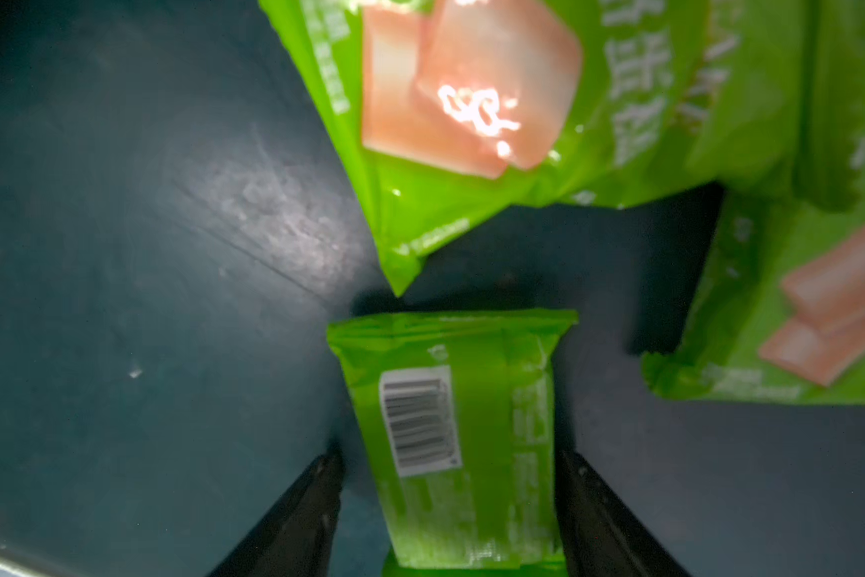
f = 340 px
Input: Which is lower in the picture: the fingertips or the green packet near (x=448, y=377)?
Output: the fingertips
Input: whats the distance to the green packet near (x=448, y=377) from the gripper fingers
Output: 1.7 inches
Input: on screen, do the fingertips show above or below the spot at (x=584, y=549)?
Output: above
